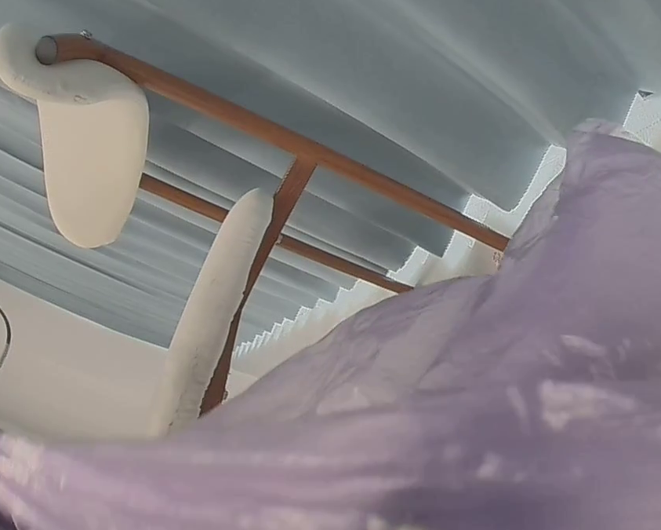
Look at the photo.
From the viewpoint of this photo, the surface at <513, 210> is 66.8 cm away.
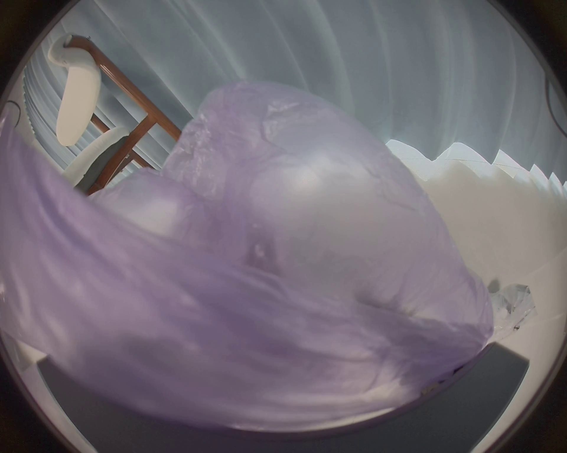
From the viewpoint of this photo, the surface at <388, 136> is 34.5 cm away.
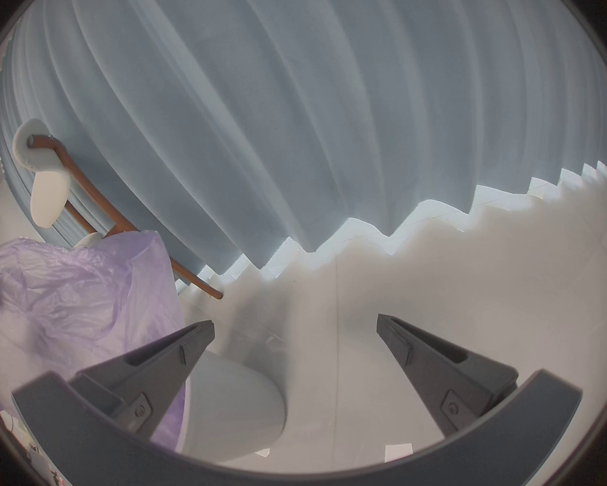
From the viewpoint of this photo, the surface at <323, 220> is 45.4 cm away.
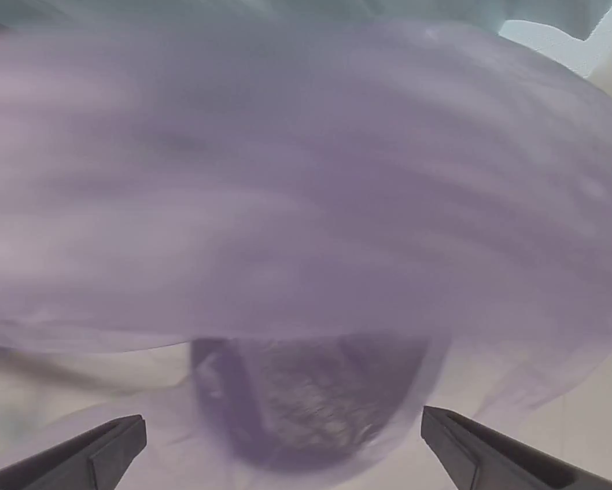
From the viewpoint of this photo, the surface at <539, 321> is 27.1 cm away.
